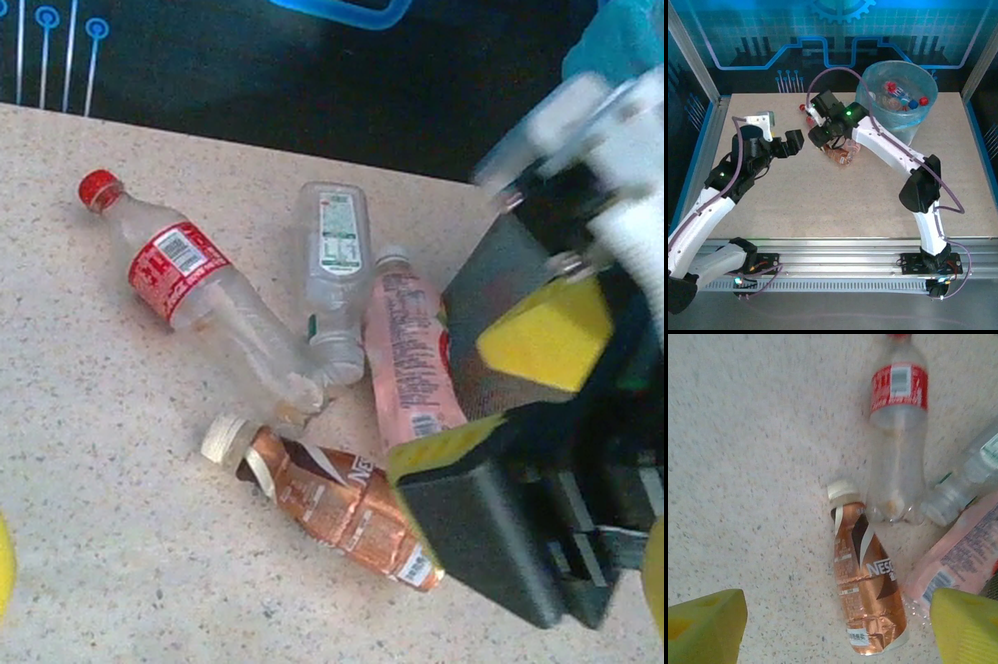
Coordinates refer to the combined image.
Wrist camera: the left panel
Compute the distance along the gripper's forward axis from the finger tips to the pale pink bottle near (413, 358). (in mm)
325 mm
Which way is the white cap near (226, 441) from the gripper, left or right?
left
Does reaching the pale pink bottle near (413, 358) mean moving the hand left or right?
right
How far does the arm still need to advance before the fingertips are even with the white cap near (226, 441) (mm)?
248 mm
